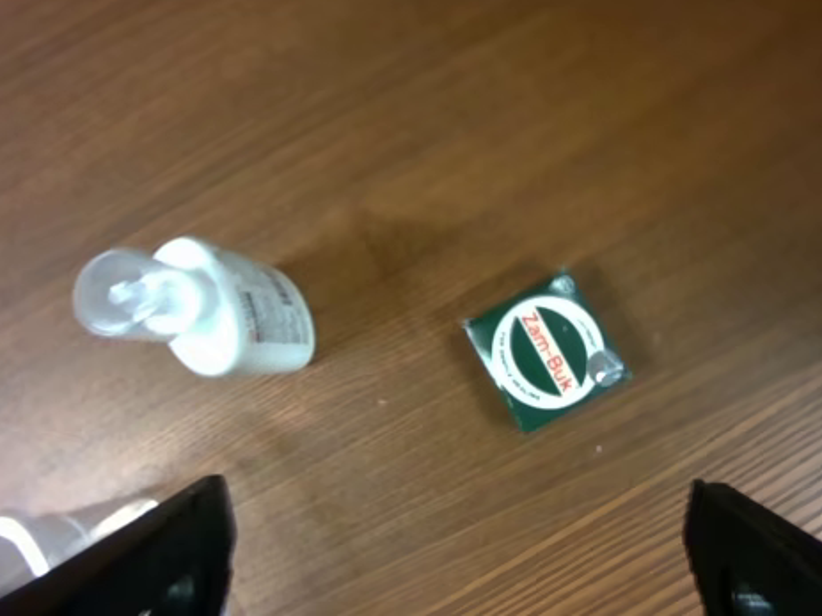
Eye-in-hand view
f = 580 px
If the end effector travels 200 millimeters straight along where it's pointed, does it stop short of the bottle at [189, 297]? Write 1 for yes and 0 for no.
0
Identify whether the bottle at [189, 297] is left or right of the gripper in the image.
Looks like left.
